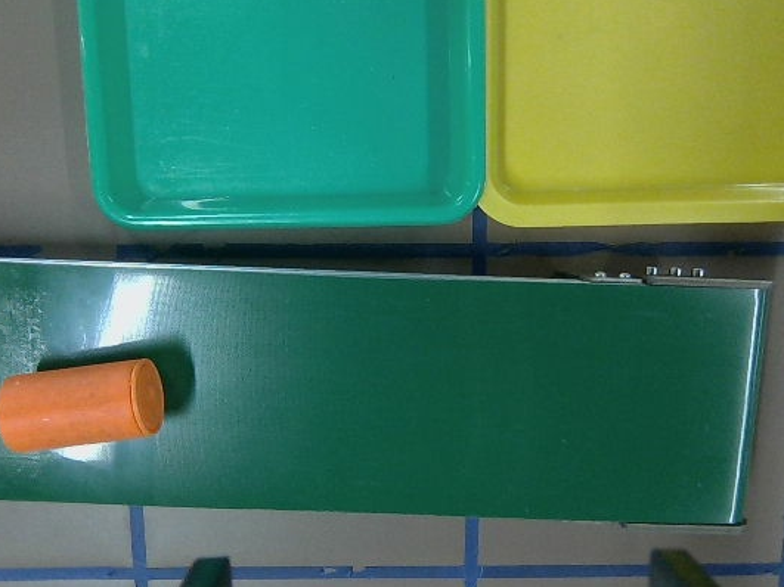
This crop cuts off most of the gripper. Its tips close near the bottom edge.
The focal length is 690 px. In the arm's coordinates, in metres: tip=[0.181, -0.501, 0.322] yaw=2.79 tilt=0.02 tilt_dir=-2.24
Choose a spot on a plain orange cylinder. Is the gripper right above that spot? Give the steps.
Plain orange cylinder: pixel (105, 401)
Where the gripper would land: (403, 379)
Gap right in the picture ≈ -0.169 m
Gap up in the picture ≈ -0.004 m
Picture right, in the arm's axes = (cos(yaw), sin(yaw)) = (cos(2.79), sin(2.79)) = (-0.939, 0.344)
Picture up, in the arm's axes = (-sin(yaw), cos(yaw)) = (-0.344, -0.939)
Move = gap right * picture right + gap up * picture up = -0.169 * (-0.939, 0.344) + (-0.004) * (-0.344, -0.939) = (0.160, -0.054) m
Target = tip + move = (0.181, -0.501) + (0.160, -0.054) = (0.341, -0.555) m
Distance to move = sqrt(0.160^2 + (-0.054)^2) = 0.169 m
Lined up (within 0.02 m)? 0.169 >= 0.02, so no
